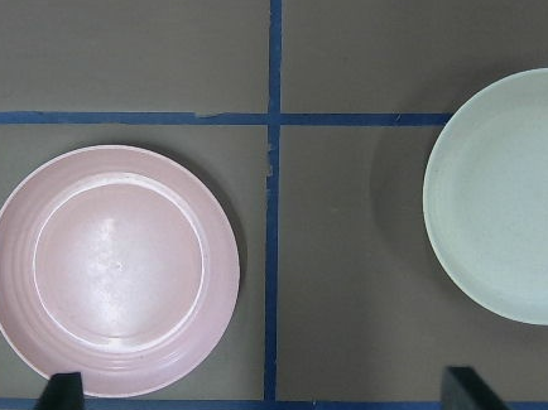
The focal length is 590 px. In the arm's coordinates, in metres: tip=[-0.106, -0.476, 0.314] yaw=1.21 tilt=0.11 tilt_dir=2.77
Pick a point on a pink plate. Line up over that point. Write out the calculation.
Pink plate: pixel (113, 274)
Where the gripper would land: (231, 242)
Error right in the picture ≈ -0.099 m
Error up in the picture ≈ -0.026 m
Picture right, in the arm's axes = (cos(yaw), sin(yaw)) = (cos(1.21), sin(1.21)) = (0.353, 0.936)
Picture up, in the arm's axes = (-sin(yaw), cos(yaw)) = (-0.936, 0.353)
Move = error right × picture right + error up × picture up = -0.099 × (0.353, 0.936) + (-0.026) × (-0.936, 0.353) = (-0.011, -0.102) m
Goal = tip + move = (-0.106, -0.476) + (-0.011, -0.102) = (-0.117, -0.578) m
Distance to move = √((-0.011)² + (-0.102)²) = 0.103 m
Lined up already (within 0.02 m)? 0.103 ≥ 0.02, so no
